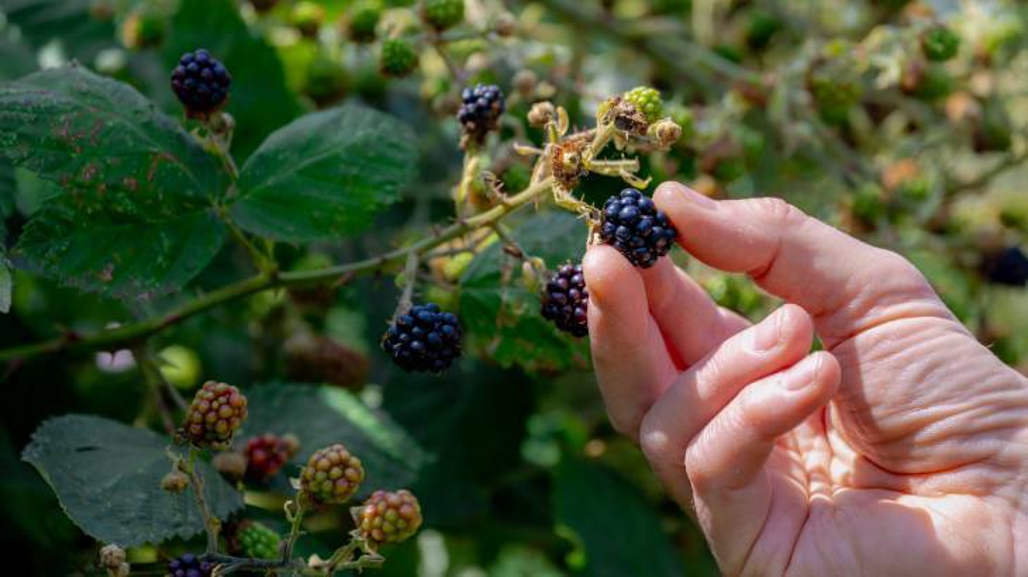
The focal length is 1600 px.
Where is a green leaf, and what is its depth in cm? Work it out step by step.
Pixel: (120, 480)
Edges: (30, 444), (224, 517)
Span in the image = sqrt((224 - 30)^2 + (517 - 444)^2) = 207 px
True span ≈ 4.4 cm
Depth = focal length * true span / span in the image = 1600 * 4.4 / 207 = 34.0 cm
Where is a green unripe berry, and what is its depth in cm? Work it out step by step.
Pixel: (331, 474)
Edges: (300, 489), (359, 463)
Span in the image = sqrt((359 - 300)^2 + (489 - 463)^2) = 64 px
True span ≈ 1.3 cm
Depth = focal length * true span / span in the image = 1600 * 1.3 / 64 = 32.5 cm
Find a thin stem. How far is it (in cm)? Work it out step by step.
Pixel: (202, 503)
Edges: (189, 448), (216, 552)
Span in the image = sqrt((216 - 189)^2 + (552 - 448)^2) = 107 px
True span ≈ 2.2 cm
Depth = focal length * true span / span in the image = 1600 * 2.2 / 107 = 32.9 cm
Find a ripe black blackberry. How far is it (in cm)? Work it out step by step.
Pixel: (424, 339)
Edges: (382, 345), (459, 334)
Span in the image = sqrt((459 - 382)^2 + (345 - 334)^2) = 78 px
True span ≈ 1.6 cm
Depth = focal length * true span / span in the image = 1600 * 1.6 / 78 = 32.8 cm
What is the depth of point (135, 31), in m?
0.466
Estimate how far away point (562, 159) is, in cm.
32.2
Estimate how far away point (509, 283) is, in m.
0.372
